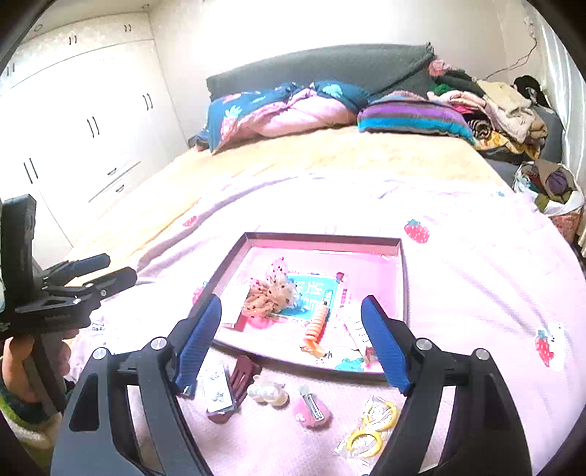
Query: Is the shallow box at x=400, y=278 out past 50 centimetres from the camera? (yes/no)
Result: no
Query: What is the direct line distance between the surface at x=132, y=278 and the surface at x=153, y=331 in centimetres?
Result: 24.4
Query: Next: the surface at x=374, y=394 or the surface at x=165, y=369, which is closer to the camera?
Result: surface at x=165, y=369
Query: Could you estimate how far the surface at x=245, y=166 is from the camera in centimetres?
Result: 92.5
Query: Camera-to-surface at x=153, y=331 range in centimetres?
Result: 33.0
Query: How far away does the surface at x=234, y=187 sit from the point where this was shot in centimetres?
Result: 68.5
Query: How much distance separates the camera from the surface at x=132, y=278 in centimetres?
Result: 15.8
